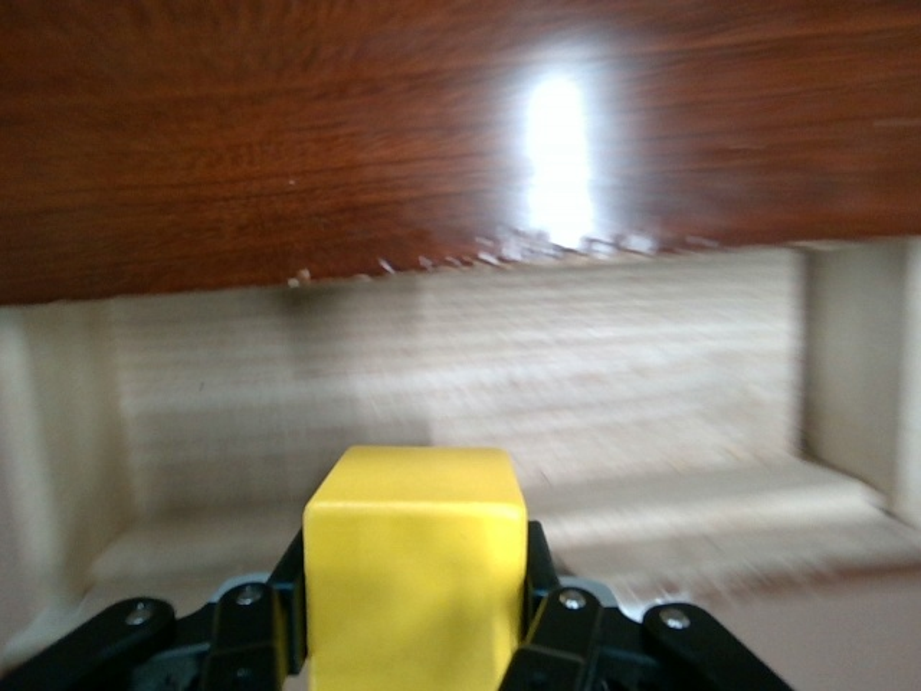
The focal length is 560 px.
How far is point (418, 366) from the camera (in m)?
0.241
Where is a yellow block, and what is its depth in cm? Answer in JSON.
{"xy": [418, 531], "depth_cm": 12.5}
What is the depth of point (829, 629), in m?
0.280
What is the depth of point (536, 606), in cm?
12.4
